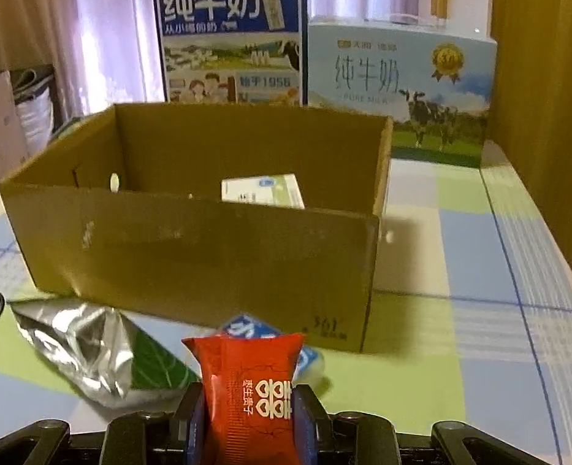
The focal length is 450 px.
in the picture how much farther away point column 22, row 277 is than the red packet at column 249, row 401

0.325m

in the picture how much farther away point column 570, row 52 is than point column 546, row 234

0.147m

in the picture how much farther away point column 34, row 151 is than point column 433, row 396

1.191m

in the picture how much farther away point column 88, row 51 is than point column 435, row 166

0.904m

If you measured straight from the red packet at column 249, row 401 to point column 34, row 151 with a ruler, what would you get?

1.707m

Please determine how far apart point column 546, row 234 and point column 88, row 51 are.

1.677m

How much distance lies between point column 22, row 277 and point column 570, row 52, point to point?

0.927m

